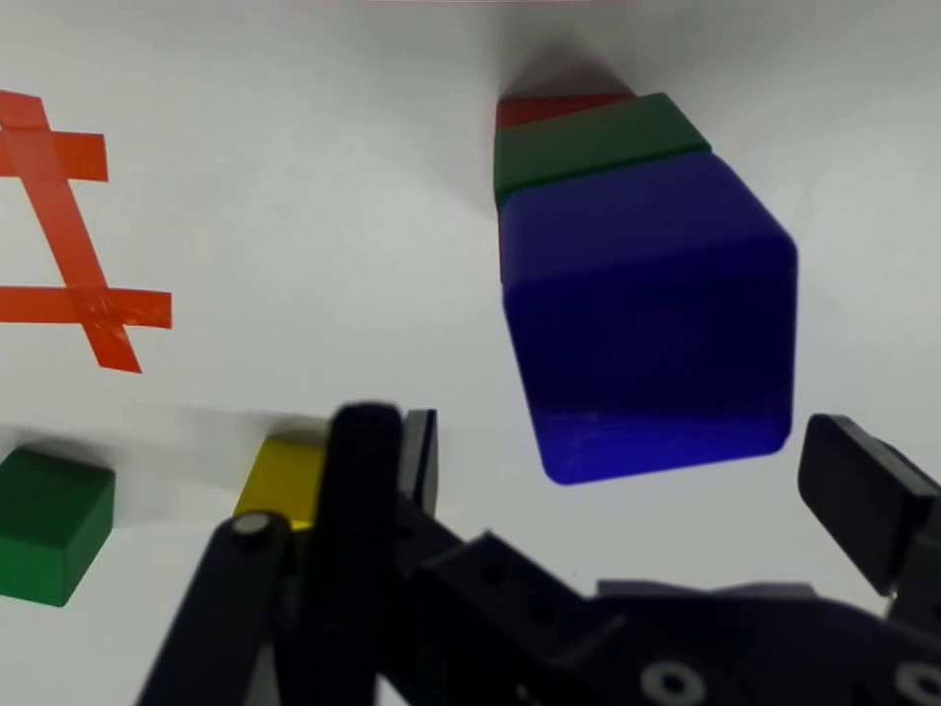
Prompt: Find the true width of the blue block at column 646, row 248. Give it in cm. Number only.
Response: 5.0

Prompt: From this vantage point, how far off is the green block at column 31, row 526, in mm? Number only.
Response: 311

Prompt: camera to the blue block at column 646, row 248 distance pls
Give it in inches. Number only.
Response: 4.7

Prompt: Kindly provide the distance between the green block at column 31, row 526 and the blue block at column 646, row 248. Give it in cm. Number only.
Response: 32.2

